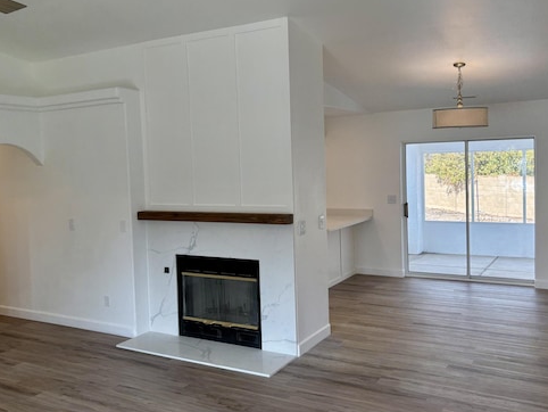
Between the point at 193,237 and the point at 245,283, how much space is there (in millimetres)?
683

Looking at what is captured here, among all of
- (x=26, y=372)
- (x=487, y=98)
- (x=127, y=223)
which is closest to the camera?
(x=26, y=372)

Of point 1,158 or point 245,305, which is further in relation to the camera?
point 1,158

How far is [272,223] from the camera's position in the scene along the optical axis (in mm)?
4333

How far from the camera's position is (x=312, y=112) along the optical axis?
471cm

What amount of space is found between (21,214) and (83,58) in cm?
186

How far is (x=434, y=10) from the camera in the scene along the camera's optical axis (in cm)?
396

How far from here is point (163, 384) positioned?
4019mm

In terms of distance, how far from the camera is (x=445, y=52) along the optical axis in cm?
483

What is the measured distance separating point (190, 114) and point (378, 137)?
11.5 ft

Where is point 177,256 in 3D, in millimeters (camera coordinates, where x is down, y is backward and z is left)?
(492, -5067, 938)

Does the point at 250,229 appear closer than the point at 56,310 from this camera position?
Yes

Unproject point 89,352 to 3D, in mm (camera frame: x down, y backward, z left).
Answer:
(1334, -4776, 1690)

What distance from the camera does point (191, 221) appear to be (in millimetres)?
4787

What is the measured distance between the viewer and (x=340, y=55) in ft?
16.7

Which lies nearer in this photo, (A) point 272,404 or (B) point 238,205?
(A) point 272,404

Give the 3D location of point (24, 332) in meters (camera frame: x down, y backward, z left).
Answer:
(1.31, -5.38, 2.58)

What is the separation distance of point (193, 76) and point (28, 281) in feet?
9.93

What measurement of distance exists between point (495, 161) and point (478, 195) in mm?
508

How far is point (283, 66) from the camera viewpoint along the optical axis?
4.32 m

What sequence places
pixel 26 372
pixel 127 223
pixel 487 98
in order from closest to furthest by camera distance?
pixel 26 372, pixel 127 223, pixel 487 98

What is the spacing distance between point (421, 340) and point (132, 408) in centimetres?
262

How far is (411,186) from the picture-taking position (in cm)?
744
